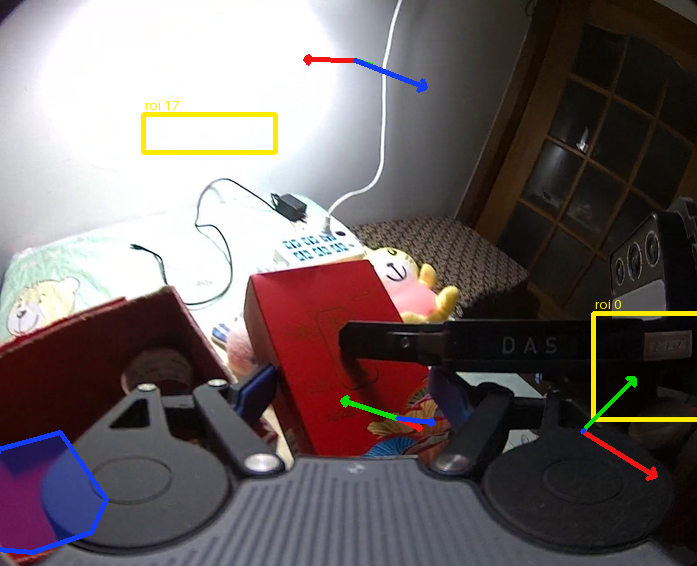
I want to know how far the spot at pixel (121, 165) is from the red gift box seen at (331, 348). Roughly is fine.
I get 61 cm.

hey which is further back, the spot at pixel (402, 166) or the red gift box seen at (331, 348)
I think the spot at pixel (402, 166).

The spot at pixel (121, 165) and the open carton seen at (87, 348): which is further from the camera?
Looks like the spot at pixel (121, 165).

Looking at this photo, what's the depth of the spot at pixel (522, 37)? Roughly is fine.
96 cm or so.

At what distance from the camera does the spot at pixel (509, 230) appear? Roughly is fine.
Its depth is about 149 cm.

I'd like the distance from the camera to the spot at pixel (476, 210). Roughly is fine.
Roughly 151 cm.

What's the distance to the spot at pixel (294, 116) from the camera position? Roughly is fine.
It's about 68 cm away.

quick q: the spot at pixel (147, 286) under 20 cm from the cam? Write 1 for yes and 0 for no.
0

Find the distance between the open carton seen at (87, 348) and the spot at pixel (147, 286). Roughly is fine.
About 23 cm.

